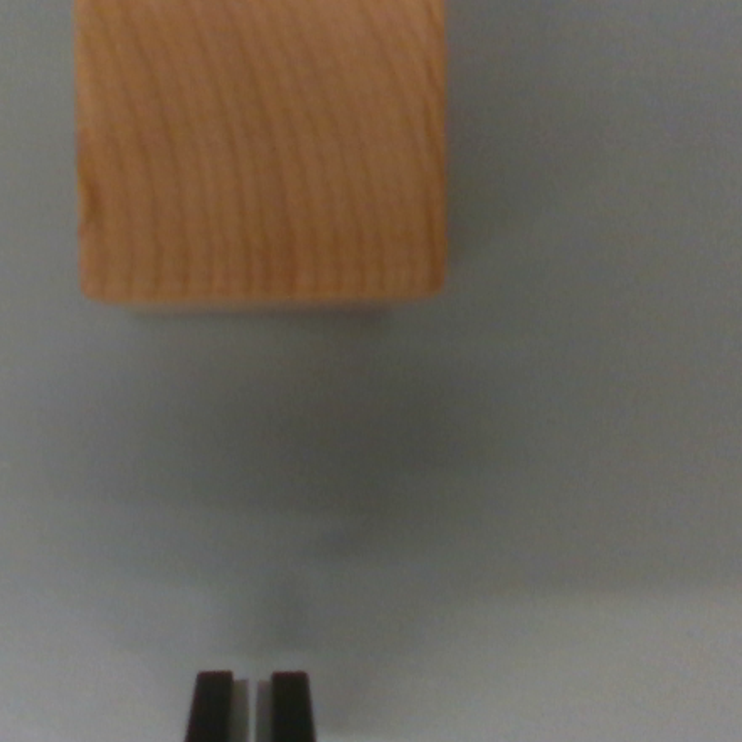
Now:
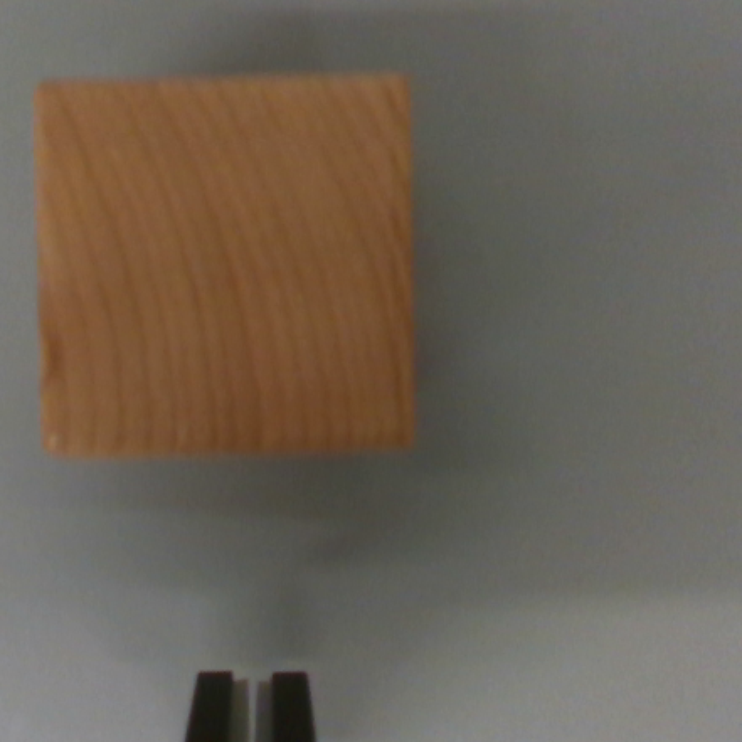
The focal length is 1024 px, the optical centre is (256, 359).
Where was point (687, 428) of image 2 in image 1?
[711, 316]
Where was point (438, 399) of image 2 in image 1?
[464, 287]
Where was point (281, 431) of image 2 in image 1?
[315, 277]
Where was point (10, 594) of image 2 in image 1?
[44, 477]
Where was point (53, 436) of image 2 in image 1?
[92, 281]
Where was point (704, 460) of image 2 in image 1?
[728, 347]
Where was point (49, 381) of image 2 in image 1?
[89, 226]
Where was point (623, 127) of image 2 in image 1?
[648, 17]
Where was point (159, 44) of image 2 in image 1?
out of view
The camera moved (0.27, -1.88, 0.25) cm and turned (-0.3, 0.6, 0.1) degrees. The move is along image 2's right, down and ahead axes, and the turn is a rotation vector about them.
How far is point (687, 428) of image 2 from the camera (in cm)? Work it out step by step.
Same point in image 1: (711, 316)
Lens distortion: small
Without the rotation = (711, 316) rotated by (0.3, -0.6, -0.1) degrees = (698, 310)
Parallax in y = 310 - 428 = -118 px
Pixels from centre = 310 - 359 = -49 px
Depth = (focal length · move down - pixels from centre · move ahead) / parallax = (1024 · (-1.88) - (-49) · 0.25) / (-118) = (-1925.12 - (-12.25)) / (-118) = -1912.87 / (-118) = 16.2 cm
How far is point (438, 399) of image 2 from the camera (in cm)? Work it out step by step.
Same point in image 1: (464, 287)
Lens distortion: small
Without the rotation = (464, 287) rotated by (0.3, -0.6, -0.1) degrees = (453, 281)
Parallax in y = 281 - 399 = -118 px
Pixels from centre = 281 - 359 = -78 px
Depth = (focal length · move down - pixels from centre · move ahead) / parallax = (1024 · (-1.88) - (-78) · 0.25) / (-118) = (-1925.12 - (-19.5)) / (-118) = -1905.62 / (-118) = 16.1 cm
